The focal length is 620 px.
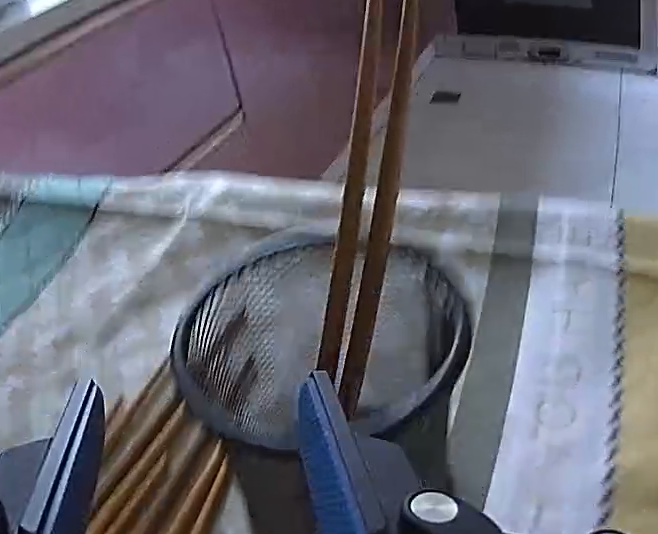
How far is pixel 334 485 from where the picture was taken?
0.095 metres

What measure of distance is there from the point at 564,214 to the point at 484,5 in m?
2.147

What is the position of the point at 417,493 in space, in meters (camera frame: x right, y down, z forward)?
(0.015, 0.034, 0.090)

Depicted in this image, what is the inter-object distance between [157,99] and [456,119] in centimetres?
121.4

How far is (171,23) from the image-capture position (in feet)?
3.318

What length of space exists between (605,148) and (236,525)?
1.785m

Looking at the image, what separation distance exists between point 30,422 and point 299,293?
0.172 m

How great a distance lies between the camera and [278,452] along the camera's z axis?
5.79 inches

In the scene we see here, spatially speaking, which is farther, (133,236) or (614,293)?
(133,236)

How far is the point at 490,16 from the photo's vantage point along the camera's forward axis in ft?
7.236

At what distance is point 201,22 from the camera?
108.7cm

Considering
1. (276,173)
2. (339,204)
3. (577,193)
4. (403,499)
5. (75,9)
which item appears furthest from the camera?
(577,193)

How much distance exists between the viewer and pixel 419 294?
196 mm

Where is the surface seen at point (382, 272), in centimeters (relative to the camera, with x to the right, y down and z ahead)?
(1.7, 0.2, 19.6)

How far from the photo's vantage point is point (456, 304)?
0.586 feet

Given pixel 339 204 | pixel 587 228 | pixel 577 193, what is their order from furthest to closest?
1. pixel 577 193
2. pixel 339 204
3. pixel 587 228

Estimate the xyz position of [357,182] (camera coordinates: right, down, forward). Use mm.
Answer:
(10, -27, 198)

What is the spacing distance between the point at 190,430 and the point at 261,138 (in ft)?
3.726

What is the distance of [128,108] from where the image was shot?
954 mm

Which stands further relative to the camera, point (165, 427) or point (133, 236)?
point (133, 236)

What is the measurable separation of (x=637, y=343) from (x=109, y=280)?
30.1 centimetres

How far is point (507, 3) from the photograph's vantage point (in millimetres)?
2139

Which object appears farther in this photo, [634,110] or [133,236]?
[634,110]
